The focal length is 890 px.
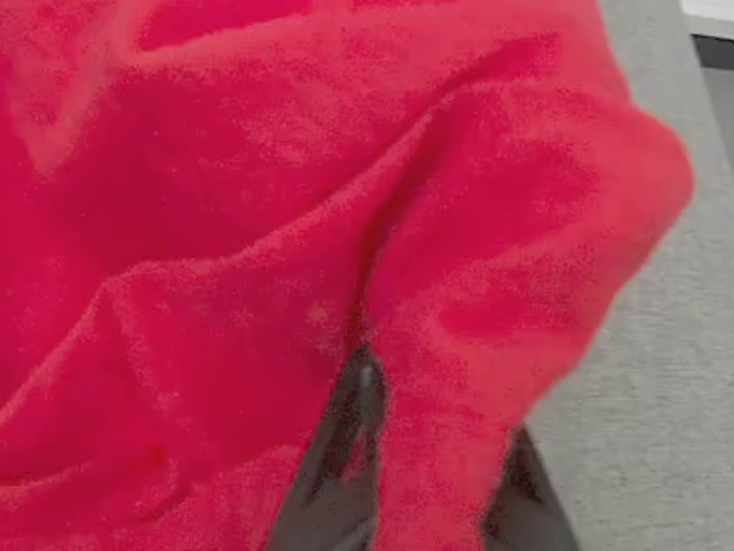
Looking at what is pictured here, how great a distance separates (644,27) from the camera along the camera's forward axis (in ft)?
1.002

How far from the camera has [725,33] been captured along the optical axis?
76.5cm

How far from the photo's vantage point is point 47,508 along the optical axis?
10.0 cm

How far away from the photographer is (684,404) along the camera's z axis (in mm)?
244

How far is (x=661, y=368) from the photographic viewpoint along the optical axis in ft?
0.804
